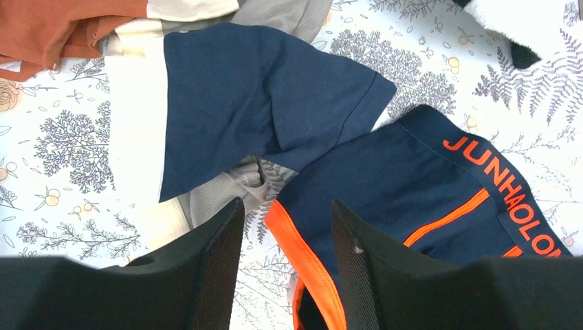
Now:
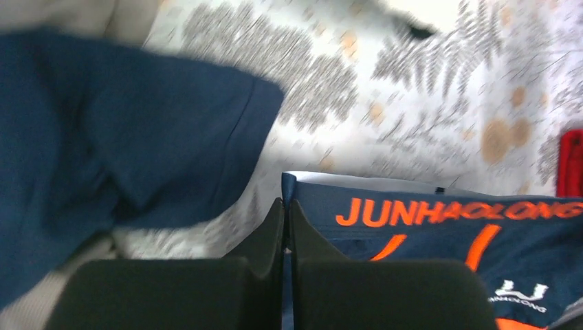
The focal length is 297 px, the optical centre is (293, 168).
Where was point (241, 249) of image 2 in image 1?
on the gripper
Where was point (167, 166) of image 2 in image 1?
[306, 123]
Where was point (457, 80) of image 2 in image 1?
[564, 109]
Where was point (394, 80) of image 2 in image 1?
[495, 99]
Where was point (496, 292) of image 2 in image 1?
out of view
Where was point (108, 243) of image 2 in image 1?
[257, 166]
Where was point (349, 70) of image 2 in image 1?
[450, 86]
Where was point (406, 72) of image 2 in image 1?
[507, 94]
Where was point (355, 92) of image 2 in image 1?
[453, 104]
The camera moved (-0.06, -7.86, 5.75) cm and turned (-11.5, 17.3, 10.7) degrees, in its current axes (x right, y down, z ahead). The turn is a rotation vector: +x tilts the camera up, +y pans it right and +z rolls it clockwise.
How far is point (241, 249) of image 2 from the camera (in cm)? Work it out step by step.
In image 1: it moves with the camera, so can't triangulate
Depth ~ 8.6 cm
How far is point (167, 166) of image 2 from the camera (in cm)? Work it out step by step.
In image 1: (306, 123)
Lens distortion: small
Corrected for the turn = (306, 123) rotated by (11.5, -17.3, -10.7) degrees = (197, 63)
Shift in y = 63 - 166 = -103 px
Pixels from centre = 63 - 168 = -105 px
Depth = (focal length * move down - pixels from centre * move ahead) / shift = (297 * (-7.86) - (-105) * 5.75) / (-103) = (-2334.42 - (-603.75)) / (-103) = -1730.67 / (-103) = 16.8 cm
